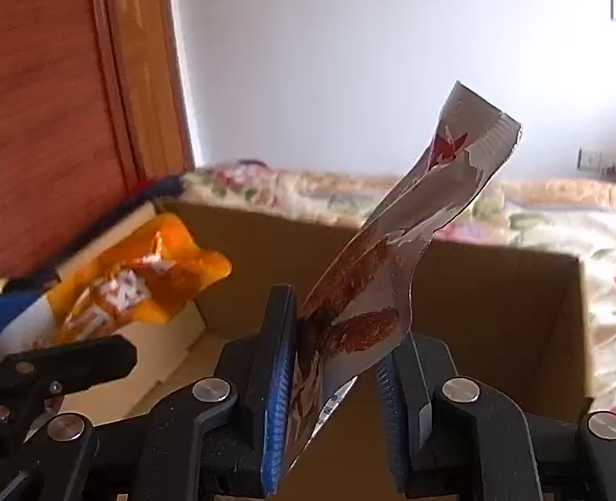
Is the surface at column 176, row 339 farther from the camera than the long white snack pouch located at column 382, row 271? (yes/no)
Yes
What distance separates the surface at column 126, row 313 from the camera in meters?
0.19
Tell me how far into the scene the surface at column 581, row 290 sits, measured from the camera. Measure in meters.
0.22
nearer the camera? the surface at column 525, row 52 or the surface at column 402, row 320
surface at column 402, row 320
From the camera, how far is the surface at column 493, row 19 in meters?
1.51
